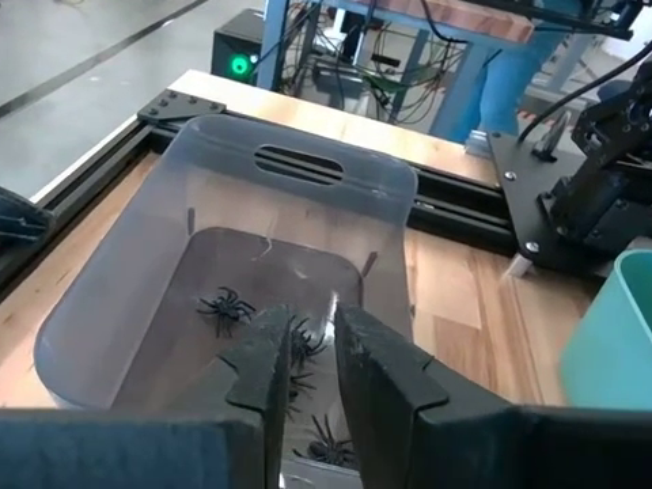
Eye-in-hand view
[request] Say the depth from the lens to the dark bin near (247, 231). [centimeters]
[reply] About 31.7 cm
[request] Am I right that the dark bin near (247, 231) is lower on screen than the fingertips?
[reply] No
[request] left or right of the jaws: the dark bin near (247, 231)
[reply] Left
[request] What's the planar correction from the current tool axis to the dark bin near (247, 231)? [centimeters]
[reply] 3.1 cm left, 4.1 cm down
